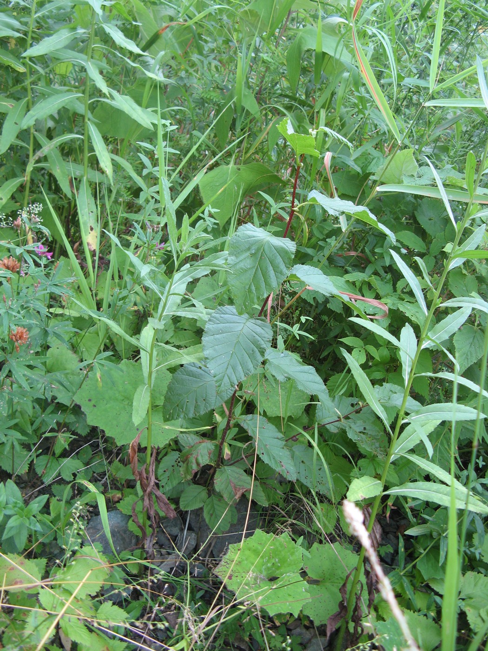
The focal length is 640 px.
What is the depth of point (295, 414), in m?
1.020
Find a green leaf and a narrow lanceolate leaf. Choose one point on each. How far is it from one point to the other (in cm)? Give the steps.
Green leaf: pixel (266, 573), depth ~ 86.1 cm
Narrow lanceolate leaf: pixel (375, 86), depth ~ 91.9 cm
Gap across the image ~ 69.4 cm
Depth gap = 91.9 - 86.1 = 5.8 cm
Straight-line distance = sqrt(gap across the image**2 + depth gap**2) = sqrt(69.4**2 + 5.8**2) = 69.6 cm
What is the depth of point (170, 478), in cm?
93.4
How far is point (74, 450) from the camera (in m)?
1.013
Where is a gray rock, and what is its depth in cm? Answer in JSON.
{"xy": [115, 531], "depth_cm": 92.9}
